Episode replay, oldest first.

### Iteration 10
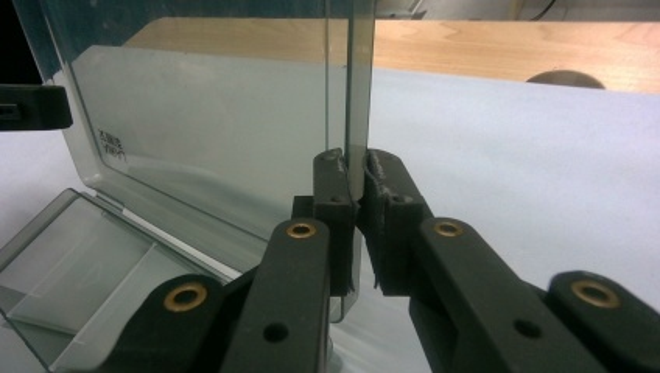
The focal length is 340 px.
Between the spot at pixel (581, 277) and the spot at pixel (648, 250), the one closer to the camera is the spot at pixel (581, 277).

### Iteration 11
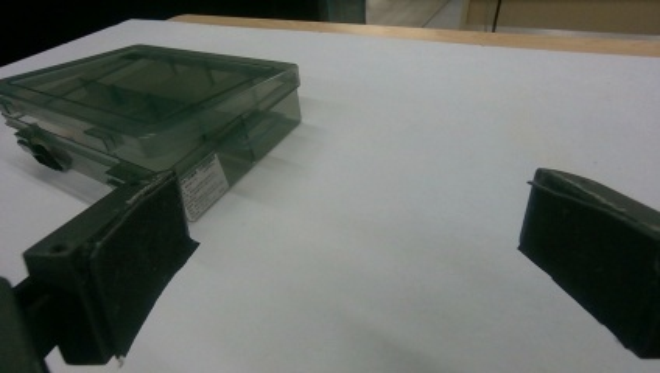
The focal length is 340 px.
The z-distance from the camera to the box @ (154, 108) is 25 centimeters.
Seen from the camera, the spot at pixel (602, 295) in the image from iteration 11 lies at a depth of 7 centimeters.
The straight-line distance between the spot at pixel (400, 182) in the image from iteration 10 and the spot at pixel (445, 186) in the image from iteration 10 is 11 centimeters.
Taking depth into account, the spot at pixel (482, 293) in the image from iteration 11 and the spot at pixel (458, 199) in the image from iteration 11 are 6 centimeters apart.
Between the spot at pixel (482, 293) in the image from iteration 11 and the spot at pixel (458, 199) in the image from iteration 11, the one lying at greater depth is the spot at pixel (458, 199) in the image from iteration 11.
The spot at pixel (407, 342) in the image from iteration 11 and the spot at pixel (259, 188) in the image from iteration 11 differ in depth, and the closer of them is the spot at pixel (407, 342) in the image from iteration 11.
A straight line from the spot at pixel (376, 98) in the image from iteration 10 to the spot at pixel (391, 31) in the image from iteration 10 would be 12 centimeters long.
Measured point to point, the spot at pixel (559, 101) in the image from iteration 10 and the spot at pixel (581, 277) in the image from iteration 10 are 18 centimeters apart.
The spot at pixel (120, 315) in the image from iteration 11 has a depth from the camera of 6 centimeters.
